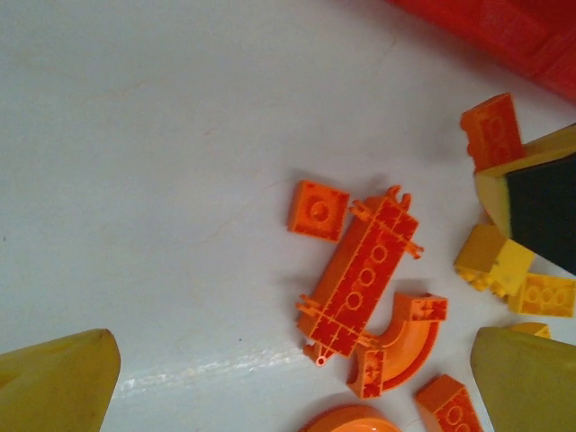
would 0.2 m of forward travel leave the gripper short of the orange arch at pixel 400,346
No
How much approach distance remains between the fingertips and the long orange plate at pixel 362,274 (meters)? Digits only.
0.109
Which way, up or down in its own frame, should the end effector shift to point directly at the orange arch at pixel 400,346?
down
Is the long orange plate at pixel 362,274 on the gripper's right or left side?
right
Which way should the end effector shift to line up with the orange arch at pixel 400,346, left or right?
right
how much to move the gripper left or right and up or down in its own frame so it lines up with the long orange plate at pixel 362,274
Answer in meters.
right by 0.042 and down by 0.053
